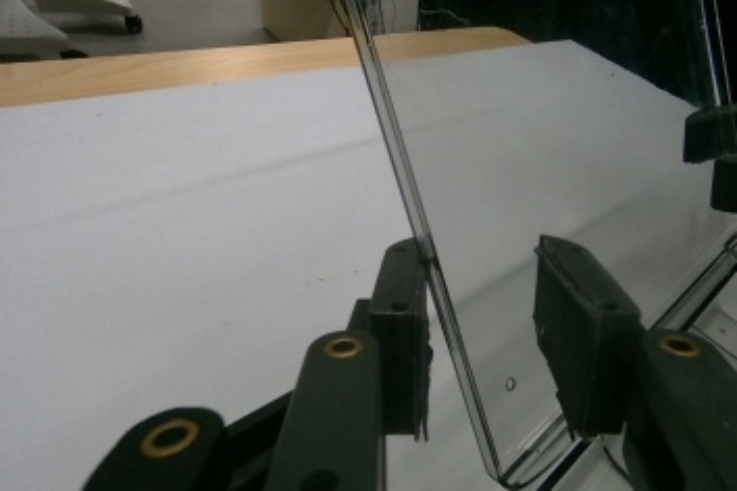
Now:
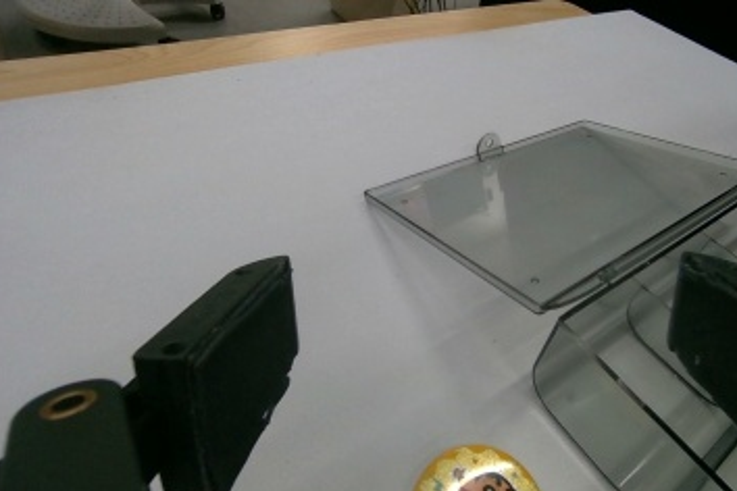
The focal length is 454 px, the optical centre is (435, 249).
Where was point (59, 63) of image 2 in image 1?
out of view
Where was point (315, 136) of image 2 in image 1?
[198, 193]
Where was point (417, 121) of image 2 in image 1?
[335, 170]
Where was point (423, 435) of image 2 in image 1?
out of view
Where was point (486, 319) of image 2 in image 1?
[419, 459]
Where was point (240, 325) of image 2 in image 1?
on the gripper
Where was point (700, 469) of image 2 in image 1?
out of view
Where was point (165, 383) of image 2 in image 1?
on the gripper
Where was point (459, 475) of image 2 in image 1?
out of view
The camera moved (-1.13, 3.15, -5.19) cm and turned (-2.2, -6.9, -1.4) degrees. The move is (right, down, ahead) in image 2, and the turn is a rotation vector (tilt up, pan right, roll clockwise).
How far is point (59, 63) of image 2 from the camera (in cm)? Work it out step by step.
In image 1: out of view, so can't triangulate
Depth: about 32.1 cm
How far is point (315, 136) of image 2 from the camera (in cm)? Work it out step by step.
In image 1: (198, 193)
Lens distortion: small
With the camera's turn undone = (198, 193) rotated by (2.2, 6.9, 1.4) degrees = (264, 174)
Disparity in x = 264 - 315 = -51 px
Pixels from centre = 264 - 435 = -171 px
Depth = (focal length * move right - pixels from centre * move ahead) / disparity = (454 * (-1.13) - (-171) * (-5.19)) / (-51) = (-513.02 - 887.49) / (-51) = -1400.51 / (-51) = 27.5 cm
